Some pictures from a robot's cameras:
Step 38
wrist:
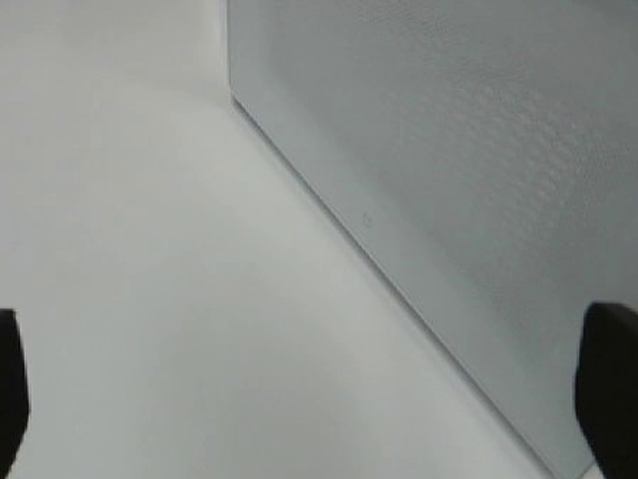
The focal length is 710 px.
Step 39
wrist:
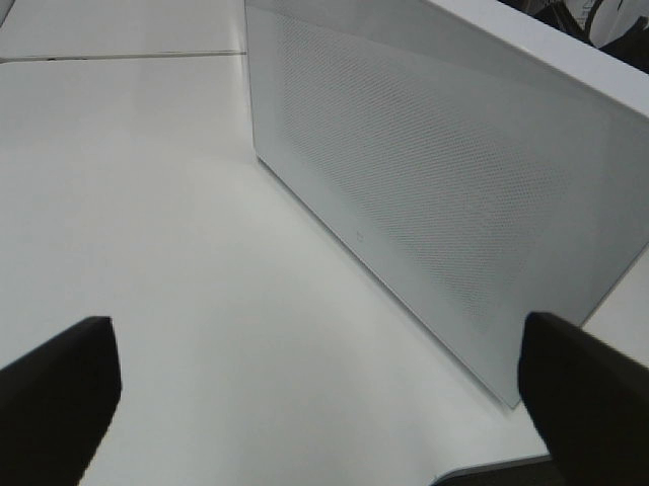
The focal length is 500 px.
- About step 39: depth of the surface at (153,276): 44.0 cm.
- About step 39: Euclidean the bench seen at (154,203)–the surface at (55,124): 18.2 cm.
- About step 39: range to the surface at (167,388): 37.4 cm.
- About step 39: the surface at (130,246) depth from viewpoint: 46.1 cm.
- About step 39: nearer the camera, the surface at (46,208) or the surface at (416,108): The surface at (416,108).
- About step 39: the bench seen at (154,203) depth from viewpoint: 49.9 cm.
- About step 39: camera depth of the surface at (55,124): 57.7 cm.
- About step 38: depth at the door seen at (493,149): 31.1 cm.
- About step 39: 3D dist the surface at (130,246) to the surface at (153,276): 4.3 cm.
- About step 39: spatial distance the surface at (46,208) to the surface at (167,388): 23.7 cm.
